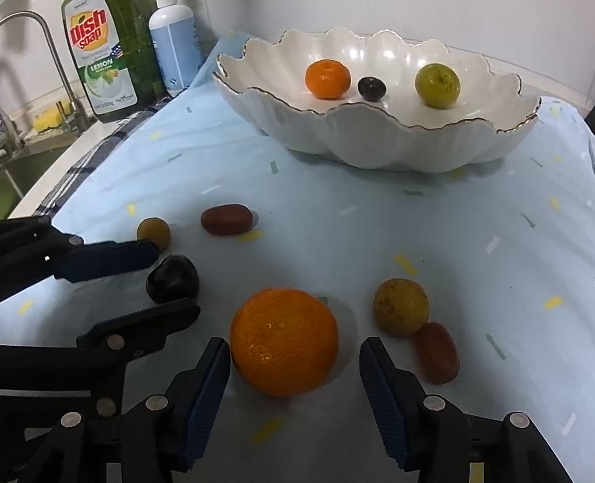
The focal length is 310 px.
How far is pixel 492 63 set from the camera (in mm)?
309

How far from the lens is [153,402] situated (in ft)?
0.227

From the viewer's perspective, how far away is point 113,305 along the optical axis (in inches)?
5.94

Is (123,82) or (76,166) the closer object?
(76,166)

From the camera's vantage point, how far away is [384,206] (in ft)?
0.624

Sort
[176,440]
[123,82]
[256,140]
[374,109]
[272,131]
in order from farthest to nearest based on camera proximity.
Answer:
[123,82], [256,140], [272,131], [374,109], [176,440]

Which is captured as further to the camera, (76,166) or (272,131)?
(76,166)

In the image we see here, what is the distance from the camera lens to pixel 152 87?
1.130ft

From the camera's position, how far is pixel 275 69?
0.976 feet

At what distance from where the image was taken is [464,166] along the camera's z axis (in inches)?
8.53

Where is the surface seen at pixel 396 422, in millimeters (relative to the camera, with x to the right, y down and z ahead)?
(27, 49, 70)

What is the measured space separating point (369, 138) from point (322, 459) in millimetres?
157

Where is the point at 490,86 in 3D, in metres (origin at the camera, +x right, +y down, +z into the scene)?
(0.195, -0.161, 0.237)

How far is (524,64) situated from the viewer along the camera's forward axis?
292 millimetres

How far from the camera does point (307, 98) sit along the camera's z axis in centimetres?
29.5

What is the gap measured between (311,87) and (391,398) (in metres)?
0.289

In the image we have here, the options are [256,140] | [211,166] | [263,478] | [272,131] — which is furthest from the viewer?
[256,140]

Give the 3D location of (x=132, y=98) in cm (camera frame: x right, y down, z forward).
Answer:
(-21.6, -19.3, 33.2)

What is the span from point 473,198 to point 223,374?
19.4cm

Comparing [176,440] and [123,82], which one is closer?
[176,440]

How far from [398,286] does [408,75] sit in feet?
0.962

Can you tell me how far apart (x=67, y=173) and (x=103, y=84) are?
141mm

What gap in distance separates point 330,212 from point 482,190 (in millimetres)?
120
